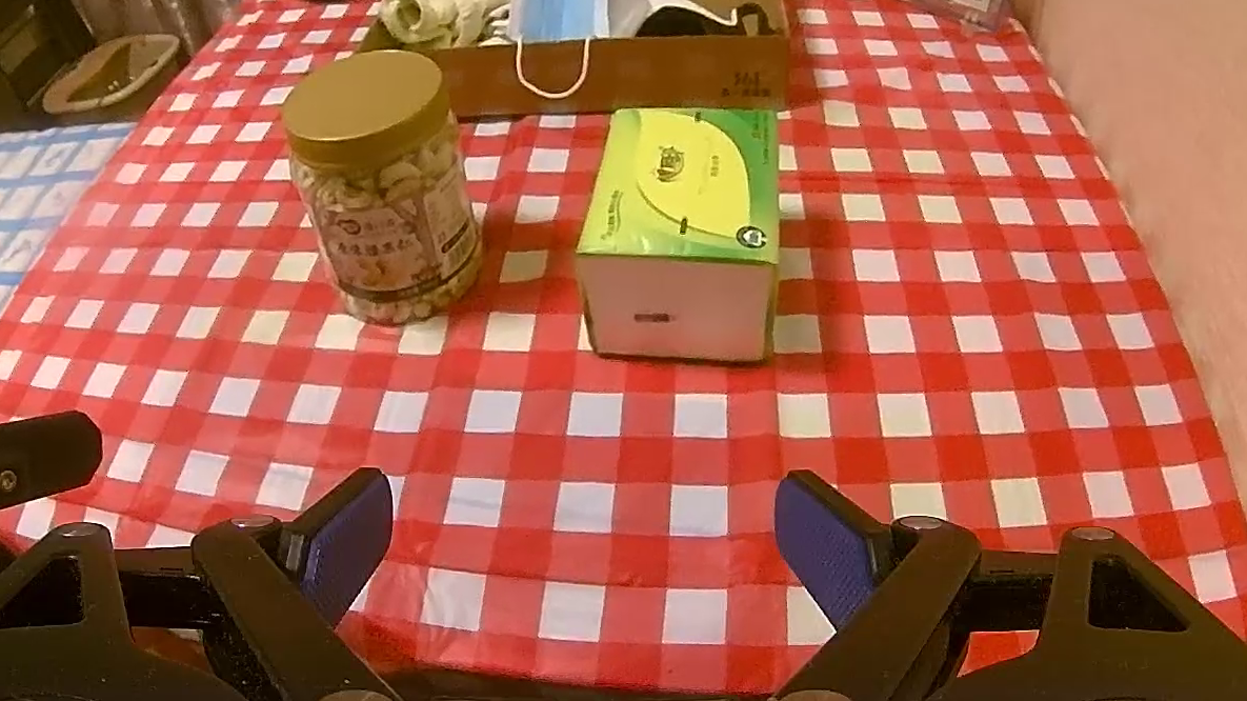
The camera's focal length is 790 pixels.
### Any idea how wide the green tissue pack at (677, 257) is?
roughly 9.4cm

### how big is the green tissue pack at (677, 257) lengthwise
Probably 14.1cm.

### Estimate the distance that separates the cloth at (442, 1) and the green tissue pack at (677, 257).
Approximately 38.0cm.

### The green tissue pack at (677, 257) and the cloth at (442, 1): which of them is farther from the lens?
The cloth, it's more distant.

